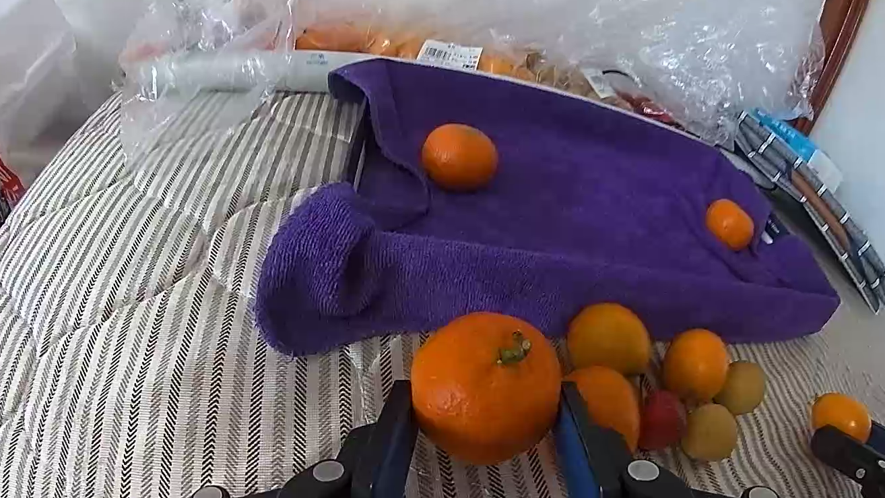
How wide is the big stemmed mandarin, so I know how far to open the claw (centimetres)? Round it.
4 centimetres
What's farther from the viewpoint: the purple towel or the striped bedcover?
the purple towel
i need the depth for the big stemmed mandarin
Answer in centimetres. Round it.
10 centimetres
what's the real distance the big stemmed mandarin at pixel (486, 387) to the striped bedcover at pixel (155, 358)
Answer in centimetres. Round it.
12 centimetres
